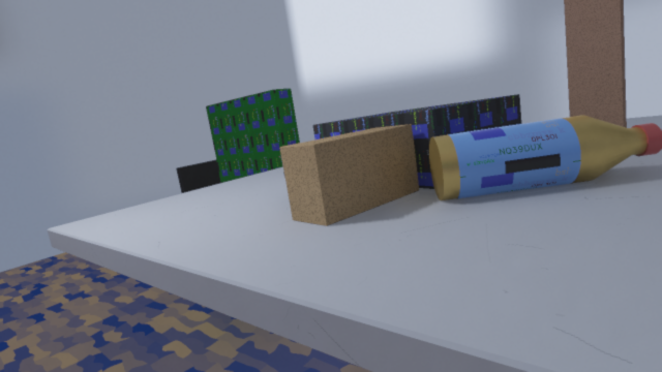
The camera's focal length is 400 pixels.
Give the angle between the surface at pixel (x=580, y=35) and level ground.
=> 90 deg
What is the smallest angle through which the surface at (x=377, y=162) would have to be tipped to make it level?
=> 90 deg
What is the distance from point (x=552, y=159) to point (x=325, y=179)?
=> 20 cm
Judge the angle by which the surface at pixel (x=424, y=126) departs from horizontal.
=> 90 deg
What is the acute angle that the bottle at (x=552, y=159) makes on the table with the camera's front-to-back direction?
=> 85 deg
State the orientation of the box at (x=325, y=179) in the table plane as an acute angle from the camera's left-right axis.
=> 41 deg
